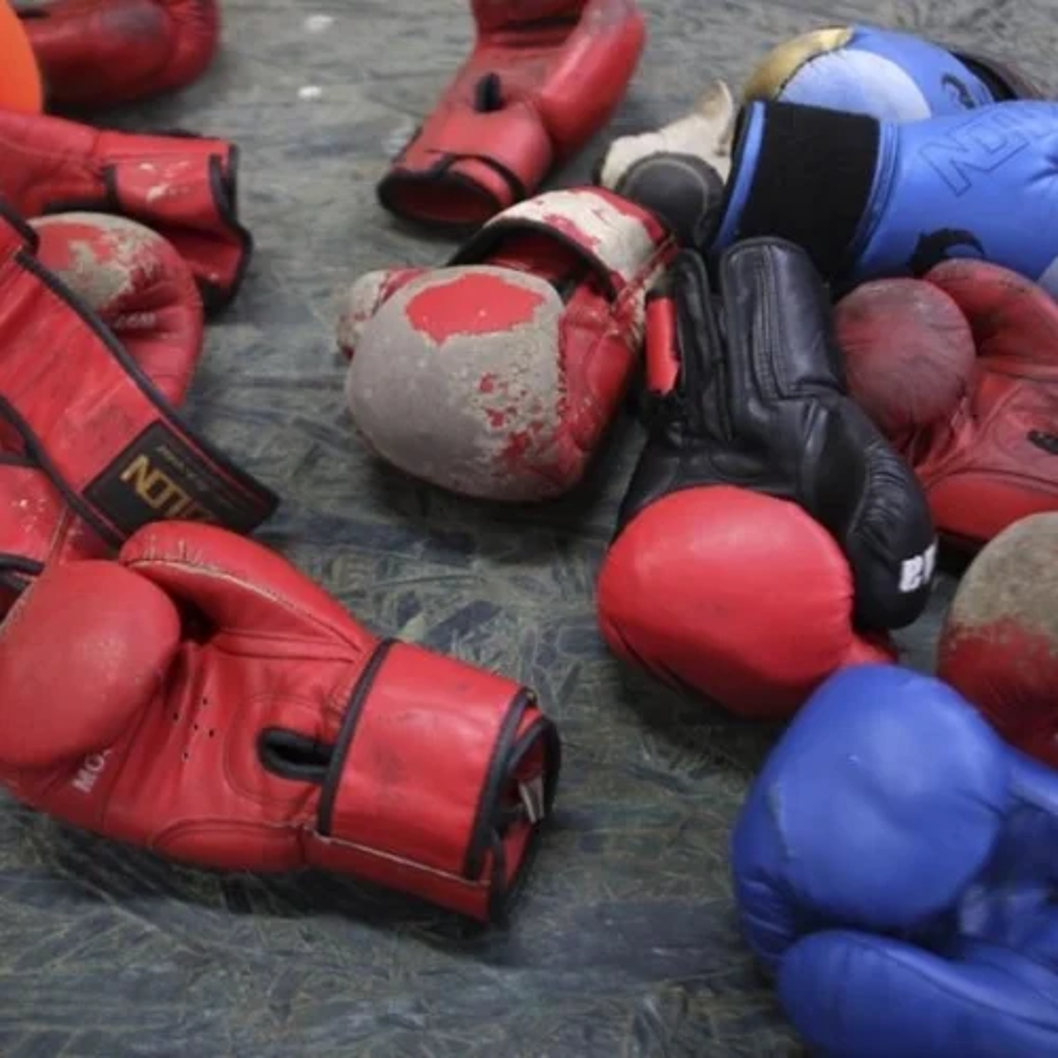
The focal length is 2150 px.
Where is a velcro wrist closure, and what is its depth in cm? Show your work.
Pixel: (436, 781)
Endpoints: (432, 652), (441, 904)
Apparent size = sqrt((441 - 432)^2 + (904 - 652)^2) = 252 px
Physical size: about 12.4 cm
Distance from the camera = focal length * physical size / apparent size = 2150 * 12.4 / 252 = 105.8 cm
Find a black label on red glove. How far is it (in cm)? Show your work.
Pixel: (176, 485)
Endpoints: (98, 477), (274, 500)
Apparent size = sqrt((274 - 98)^2 + (500 - 477)^2) = 177 px
Physical size: about 9.5 cm
Distance from the camera = focal length * physical size / apparent size = 2150 * 9.5 / 177 = 115.4 cm
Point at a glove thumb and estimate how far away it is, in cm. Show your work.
Pixel: (240, 587)
Endpoints: (132, 536), (362, 644)
Apparent size = sqrt((362 - 132)^2 + (644 - 536)^2) = 254 px
Physical size: about 13.0 cm
Distance from the camera = focal length * physical size / apparent size = 2150 * 13.0 / 254 = 110.0 cm
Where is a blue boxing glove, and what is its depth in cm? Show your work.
Pixel: (881, 75)
Endpoints: (756, 68), (1037, 89)
Apparent size = sqrt((1037 - 756)^2 + (89 - 68)^2) = 282 px
Physical size: about 17.4 cm
Distance from the camera = focal length * physical size / apparent size = 2150 * 17.4 / 282 = 132.7 cm
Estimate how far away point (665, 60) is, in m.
1.54
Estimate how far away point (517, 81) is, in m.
1.41
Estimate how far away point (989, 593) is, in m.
1.06
